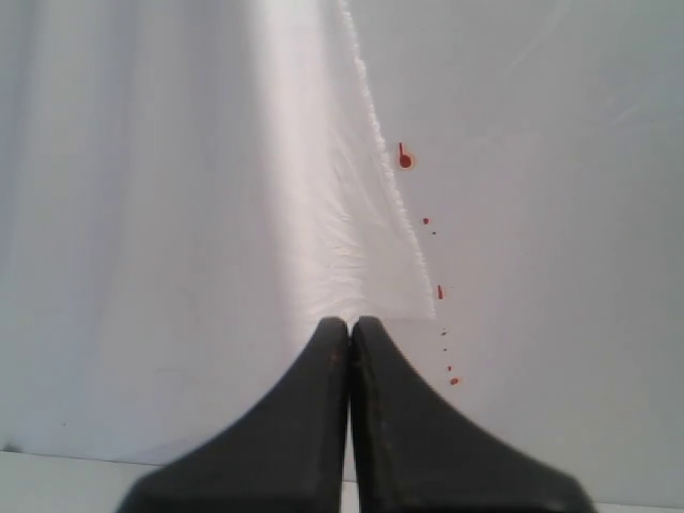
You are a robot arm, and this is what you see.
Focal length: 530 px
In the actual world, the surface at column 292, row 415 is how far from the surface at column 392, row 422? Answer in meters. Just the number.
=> 0.014
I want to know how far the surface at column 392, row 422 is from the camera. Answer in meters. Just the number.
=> 0.073
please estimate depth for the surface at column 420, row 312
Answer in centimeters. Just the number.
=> 53.2
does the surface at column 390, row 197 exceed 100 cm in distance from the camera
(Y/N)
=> N
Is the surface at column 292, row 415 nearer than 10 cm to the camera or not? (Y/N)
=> Y
